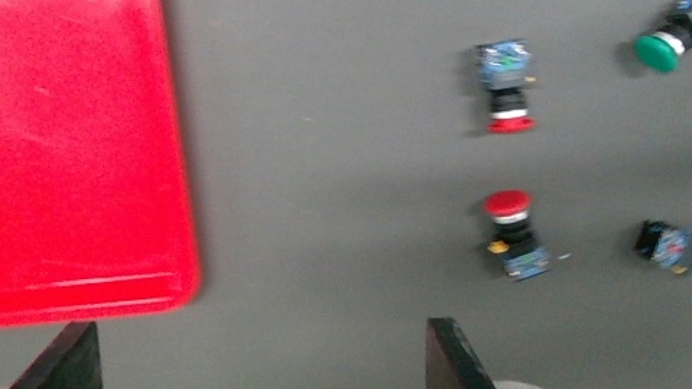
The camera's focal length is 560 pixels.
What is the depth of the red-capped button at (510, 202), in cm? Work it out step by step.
Physical size ~ 4.0 cm
Edge pixels: (484, 206), (530, 200)
Size in the image = sqrt((530 - 484)**2 + (206 - 200)**2) = 46 px
Depth = focal length * physical size / size in the image = 560 * 4.0 / 46 = 48.7 cm
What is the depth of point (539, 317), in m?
0.552
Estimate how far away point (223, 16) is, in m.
0.485
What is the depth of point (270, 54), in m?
0.493
